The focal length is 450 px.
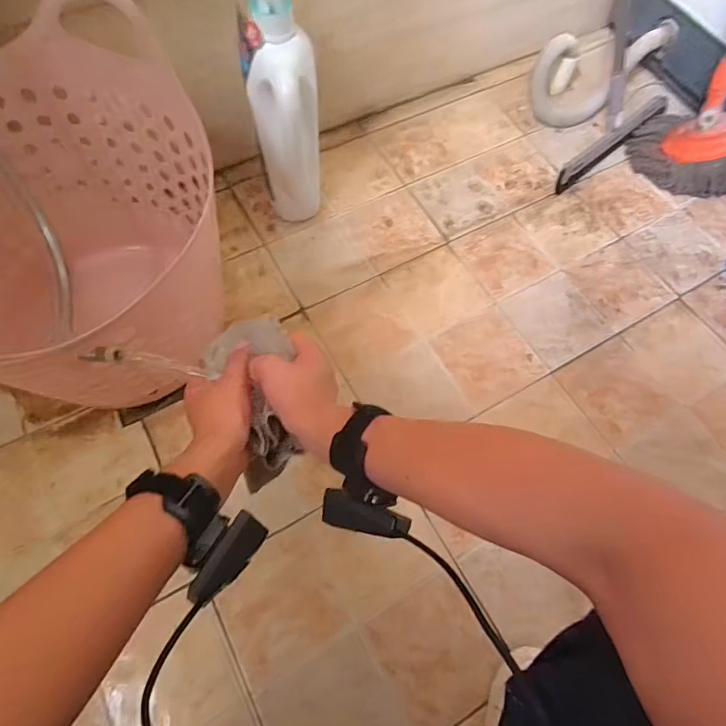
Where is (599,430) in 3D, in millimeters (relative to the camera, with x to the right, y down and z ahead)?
(363, 103, 685)

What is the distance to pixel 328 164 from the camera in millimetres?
850

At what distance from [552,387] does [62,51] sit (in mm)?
783

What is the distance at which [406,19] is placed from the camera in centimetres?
83.7

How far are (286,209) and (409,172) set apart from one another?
265mm

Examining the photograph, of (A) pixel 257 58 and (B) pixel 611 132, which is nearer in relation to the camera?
(A) pixel 257 58

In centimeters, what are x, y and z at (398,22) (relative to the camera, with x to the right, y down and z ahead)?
(6.6, -63.0, 83.3)

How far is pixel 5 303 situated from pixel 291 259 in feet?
1.410

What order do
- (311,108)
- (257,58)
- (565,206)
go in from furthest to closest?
(565,206) → (311,108) → (257,58)

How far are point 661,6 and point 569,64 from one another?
0.702 feet

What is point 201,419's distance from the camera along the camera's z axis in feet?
1.313

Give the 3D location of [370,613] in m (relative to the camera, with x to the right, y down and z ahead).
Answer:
(0.009, 0.321, 0.569)

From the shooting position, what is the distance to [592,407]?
0.706m

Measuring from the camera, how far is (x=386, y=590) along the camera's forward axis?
58.2cm

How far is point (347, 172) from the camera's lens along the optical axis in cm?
85.4

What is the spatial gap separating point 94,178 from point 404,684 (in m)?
0.811

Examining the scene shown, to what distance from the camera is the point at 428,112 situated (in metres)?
0.937

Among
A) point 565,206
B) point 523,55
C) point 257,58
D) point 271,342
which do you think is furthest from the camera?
point 523,55

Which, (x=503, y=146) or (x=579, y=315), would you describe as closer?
(x=579, y=315)

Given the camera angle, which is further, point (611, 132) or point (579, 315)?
point (611, 132)

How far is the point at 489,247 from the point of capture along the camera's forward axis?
2.703 ft

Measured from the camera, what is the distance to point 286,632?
0.552 m

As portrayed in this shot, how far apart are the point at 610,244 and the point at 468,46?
519 millimetres
